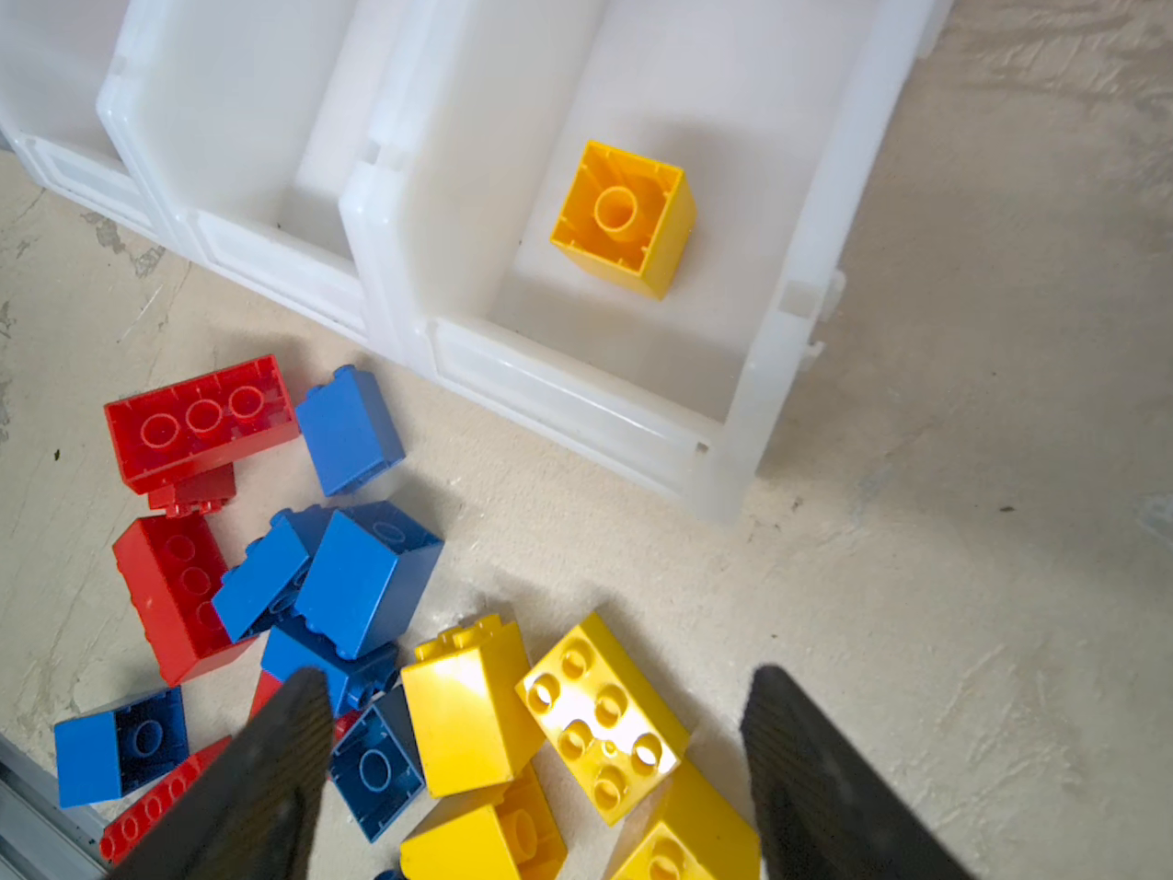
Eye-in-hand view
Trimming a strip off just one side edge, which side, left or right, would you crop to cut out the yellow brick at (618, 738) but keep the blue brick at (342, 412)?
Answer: right
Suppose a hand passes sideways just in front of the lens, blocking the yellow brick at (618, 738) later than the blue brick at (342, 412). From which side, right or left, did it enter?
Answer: left
